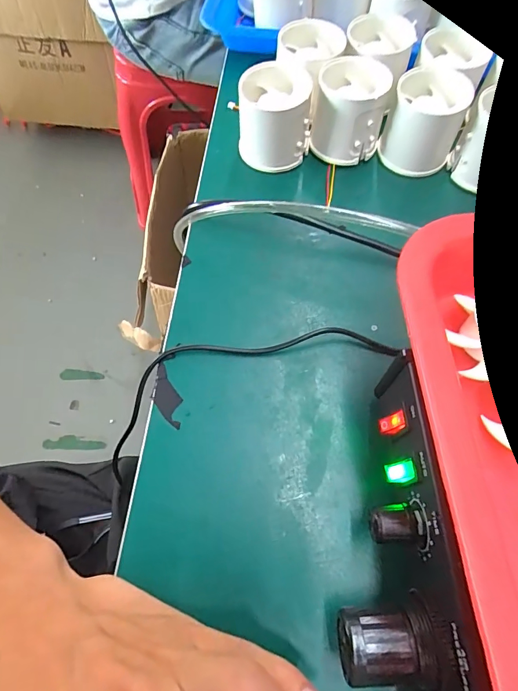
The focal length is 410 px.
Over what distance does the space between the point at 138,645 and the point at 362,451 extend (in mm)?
139

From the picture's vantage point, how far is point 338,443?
235 millimetres

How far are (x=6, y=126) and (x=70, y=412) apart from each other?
3.632 ft

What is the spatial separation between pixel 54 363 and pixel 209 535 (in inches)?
37.49

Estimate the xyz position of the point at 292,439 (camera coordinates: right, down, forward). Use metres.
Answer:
(0.019, 0.054, 0.236)

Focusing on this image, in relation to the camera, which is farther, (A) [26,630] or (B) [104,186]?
(B) [104,186]

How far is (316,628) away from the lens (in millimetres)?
197

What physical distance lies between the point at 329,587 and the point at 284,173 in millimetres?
283

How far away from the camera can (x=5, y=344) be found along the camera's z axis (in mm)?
1018

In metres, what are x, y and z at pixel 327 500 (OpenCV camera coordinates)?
(0.037, 0.083, 0.222)

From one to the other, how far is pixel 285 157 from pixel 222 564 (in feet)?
0.917

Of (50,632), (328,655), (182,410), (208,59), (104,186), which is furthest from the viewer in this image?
(104,186)

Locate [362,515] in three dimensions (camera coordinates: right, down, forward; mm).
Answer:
(55, 90, 219)

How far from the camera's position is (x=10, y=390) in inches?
38.91

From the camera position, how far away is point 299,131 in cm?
30.4

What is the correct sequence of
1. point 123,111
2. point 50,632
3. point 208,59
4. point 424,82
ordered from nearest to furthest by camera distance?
point 50,632
point 424,82
point 208,59
point 123,111

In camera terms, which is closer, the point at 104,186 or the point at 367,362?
the point at 367,362

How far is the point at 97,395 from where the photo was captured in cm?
102.0

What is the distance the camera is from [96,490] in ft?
1.241

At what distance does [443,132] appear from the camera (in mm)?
296

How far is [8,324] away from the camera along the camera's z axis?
3.398 feet
